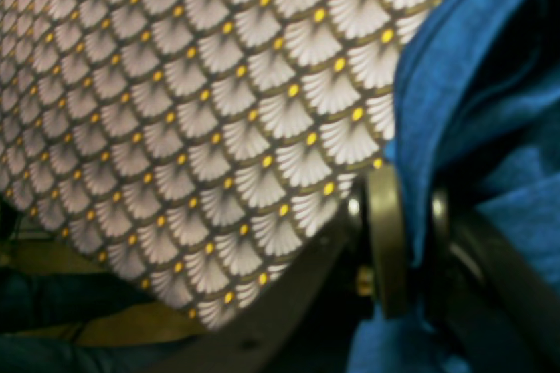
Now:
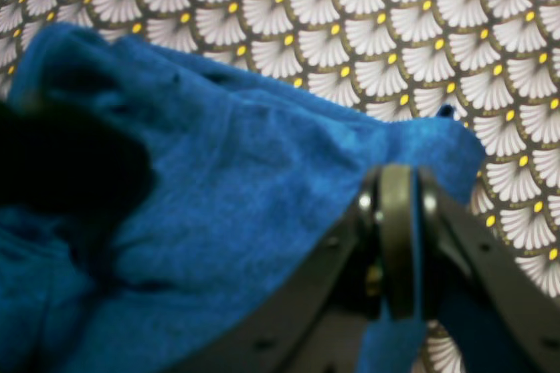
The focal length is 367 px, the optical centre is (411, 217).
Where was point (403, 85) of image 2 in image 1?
out of view
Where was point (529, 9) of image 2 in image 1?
out of view
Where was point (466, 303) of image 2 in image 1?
on the gripper
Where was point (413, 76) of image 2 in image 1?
out of view
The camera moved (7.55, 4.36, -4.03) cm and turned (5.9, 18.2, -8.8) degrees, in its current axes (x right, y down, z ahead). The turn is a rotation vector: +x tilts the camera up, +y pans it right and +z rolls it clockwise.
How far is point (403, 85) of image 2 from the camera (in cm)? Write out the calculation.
Same point in image 1: out of view, so can't triangulate
Depth by eye ≈ 20.7 cm
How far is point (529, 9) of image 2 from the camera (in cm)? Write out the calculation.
Same point in image 1: out of view, so can't triangulate
Depth by eye ≈ 21.5 cm
